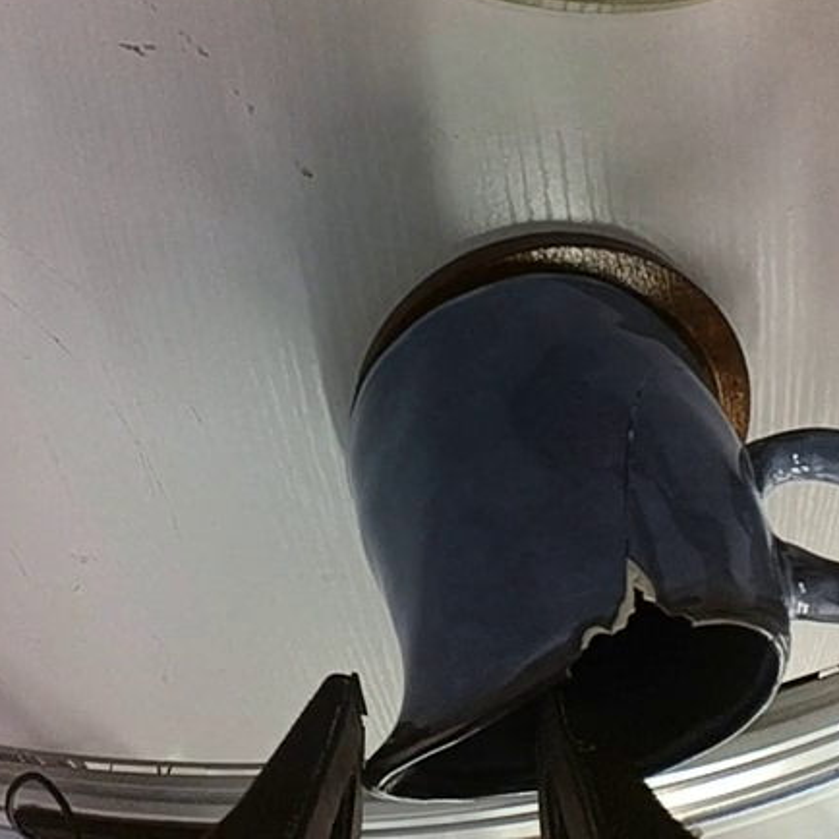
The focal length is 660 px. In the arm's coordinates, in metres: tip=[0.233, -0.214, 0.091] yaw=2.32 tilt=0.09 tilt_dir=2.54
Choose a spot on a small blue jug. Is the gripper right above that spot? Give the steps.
Small blue jug: at (532, 472)
Spot straight below the gripper: (452, 705)
Gap right in the picture ≈ 0.016 m
Gap up in the picture ≈ 0.025 m
Picture right, in the arm's axes = (cos(yaw), sin(yaw)) = (cos(2.32), sin(2.32)) = (-0.681, 0.732)
Picture up, in the arm's axes = (-sin(yaw), cos(yaw)) = (-0.732, -0.681)
Move = gap right × picture right + gap up × picture up = 0.016 × (-0.681, 0.732) + 0.025 × (-0.732, -0.681) = (-0.029, -0.005) m
Goal = tip + move = (0.233, -0.214) + (-0.029, -0.005) = (0.204, -0.219) m
Length of the move = √((-0.029)² + (-0.005)²) = 0.029 m
Lined up (within 0.02 m)? 0.029 ≥ 0.02, so no
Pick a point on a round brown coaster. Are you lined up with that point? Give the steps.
Round brown coaster: at (629, 267)
Spot straight below the gripper: (452, 705)
Gap right in the picture ≈ 0.051 m
Gap up in the picture ≈ 0.044 m
Picture right, in the arm's axes = (cos(yaw), sin(yaw)) = (cos(2.32), sin(2.32)) = (-0.681, 0.732)
Picture up, in the arm's axes = (-sin(yaw), cos(yaw)) = (-0.732, -0.681)
Move = gap right × picture right + gap up × picture up = 0.051 × (-0.681, 0.732) + 0.044 × (-0.732, -0.681) = (-0.067, 0.007) m
Goal = tip + move = (0.233, -0.214) + (-0.067, 0.007) = (0.166, -0.207) m
Length of the move = √((-0.067)² + 0.007²) = 0.067 m
Lined up (within 0.02 m)? 0.067 ≥ 0.02, so no
